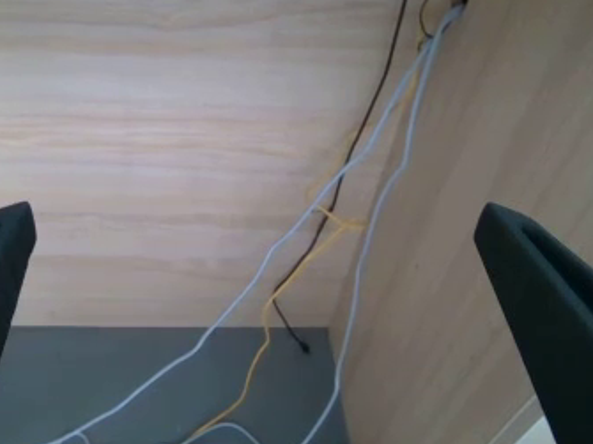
the spot at 252,372 or the spot at 197,78 nearer to camera the spot at 197,78
Find the distance between the spot at 475,167 and the spot at 156,124. Measure in cm. about 43.3cm
How far away does the spot at 156,124 sit from the point where this was shot? Measure in cm. about 86.0cm
Looking at this photo, what's the depth of the spot at 123,390? Measure in cm. about 106.9cm
how far away is the spot at 475,167 from the camera in this shot
Measure in cm. about 71.8cm
How far would I have to move to get from the spot at 46,211 to the spot at 252,372 in a straight line? Measure in cm. about 48.6cm
So which is further, the spot at 46,211 or the spot at 340,262? the spot at 340,262
what's the real distance the spot at 340,262 to the spot at 123,390
Measure in cm. about 46.3cm
